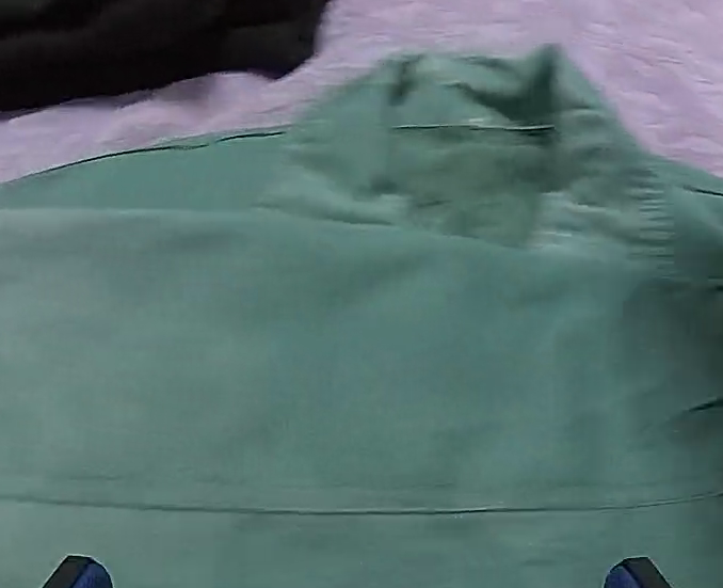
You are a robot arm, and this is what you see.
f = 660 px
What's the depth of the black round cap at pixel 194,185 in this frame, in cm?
black round cap not found
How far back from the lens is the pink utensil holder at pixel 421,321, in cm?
pink utensil holder not found
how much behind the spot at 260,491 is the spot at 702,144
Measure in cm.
14.2 cm
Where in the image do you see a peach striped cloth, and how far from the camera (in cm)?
not in view
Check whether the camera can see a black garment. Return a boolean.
true
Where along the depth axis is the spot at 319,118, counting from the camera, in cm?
26.7 cm
